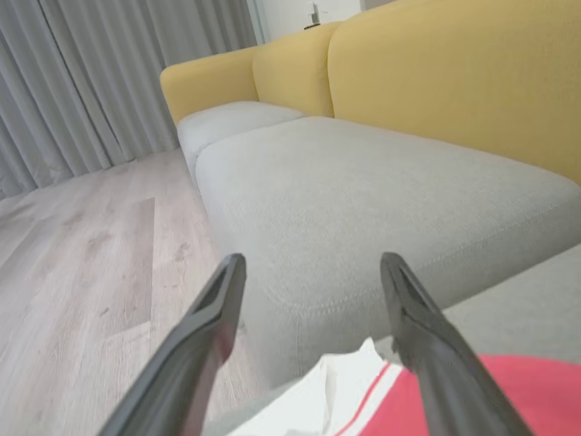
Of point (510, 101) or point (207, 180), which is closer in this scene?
point (510, 101)

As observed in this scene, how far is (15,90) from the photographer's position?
278.6 cm

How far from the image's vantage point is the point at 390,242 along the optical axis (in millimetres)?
453

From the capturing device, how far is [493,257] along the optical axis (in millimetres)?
448

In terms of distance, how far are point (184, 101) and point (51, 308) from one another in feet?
5.562

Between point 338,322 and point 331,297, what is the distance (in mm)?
31

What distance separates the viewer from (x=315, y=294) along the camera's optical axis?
42.0cm

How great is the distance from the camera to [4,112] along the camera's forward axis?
2804 millimetres

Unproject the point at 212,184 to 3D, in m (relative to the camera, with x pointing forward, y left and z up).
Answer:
(0.936, 0.205, 0.089)

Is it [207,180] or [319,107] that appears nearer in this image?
[207,180]

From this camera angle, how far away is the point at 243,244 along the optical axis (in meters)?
0.586

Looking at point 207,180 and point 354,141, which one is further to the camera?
point 207,180

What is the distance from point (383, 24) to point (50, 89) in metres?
2.903

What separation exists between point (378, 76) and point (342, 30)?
1.042ft

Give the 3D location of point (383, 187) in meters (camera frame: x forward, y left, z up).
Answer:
(0.580, -0.160, 0.052)

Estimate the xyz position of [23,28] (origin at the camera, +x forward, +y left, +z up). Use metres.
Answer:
(2.683, 2.005, 1.427)

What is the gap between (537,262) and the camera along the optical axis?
1.516 feet

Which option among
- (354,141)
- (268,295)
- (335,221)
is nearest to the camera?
(268,295)

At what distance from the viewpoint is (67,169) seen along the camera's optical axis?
310.0cm

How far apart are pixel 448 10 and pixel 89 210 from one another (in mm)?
2120

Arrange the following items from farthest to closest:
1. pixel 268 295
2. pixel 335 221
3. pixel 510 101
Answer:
pixel 510 101 → pixel 335 221 → pixel 268 295

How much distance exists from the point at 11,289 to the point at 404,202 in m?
1.597

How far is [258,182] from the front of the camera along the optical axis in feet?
2.507
